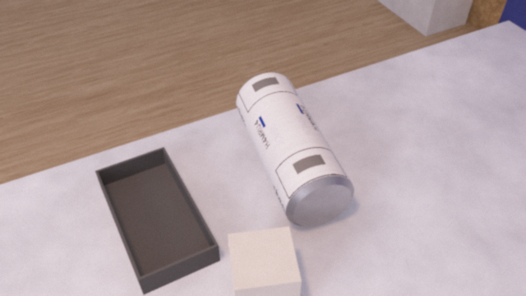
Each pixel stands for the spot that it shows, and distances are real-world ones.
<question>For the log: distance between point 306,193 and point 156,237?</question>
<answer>117 mm</answer>
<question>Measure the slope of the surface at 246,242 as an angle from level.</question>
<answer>0 deg</answer>
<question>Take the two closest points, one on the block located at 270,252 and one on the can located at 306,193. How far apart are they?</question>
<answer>21 mm</answer>
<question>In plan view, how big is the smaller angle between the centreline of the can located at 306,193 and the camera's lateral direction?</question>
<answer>72 deg</answer>
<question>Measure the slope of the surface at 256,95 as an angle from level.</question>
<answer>33 deg</answer>
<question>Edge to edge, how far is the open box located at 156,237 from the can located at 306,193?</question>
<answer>53 mm</answer>
